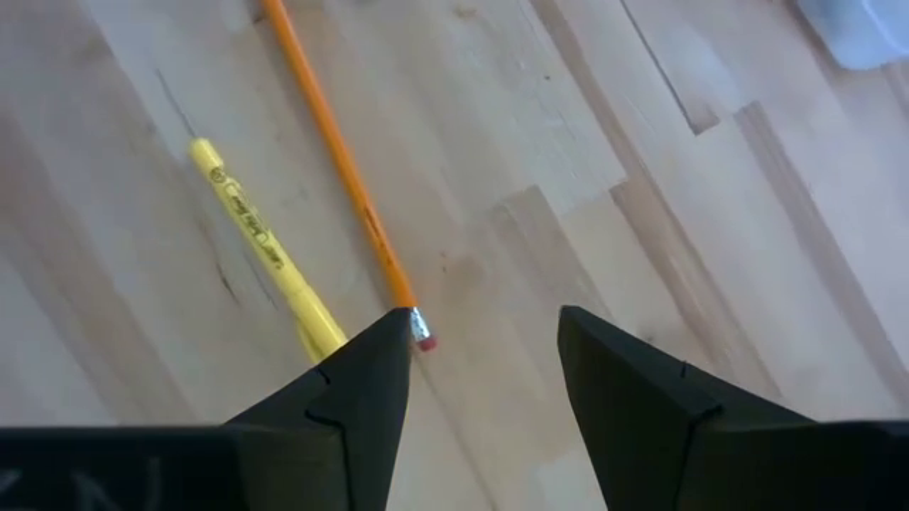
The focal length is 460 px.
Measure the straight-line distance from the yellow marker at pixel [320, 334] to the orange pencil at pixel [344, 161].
74 millimeters

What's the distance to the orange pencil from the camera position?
200 millimeters

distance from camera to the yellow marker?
189 millimeters

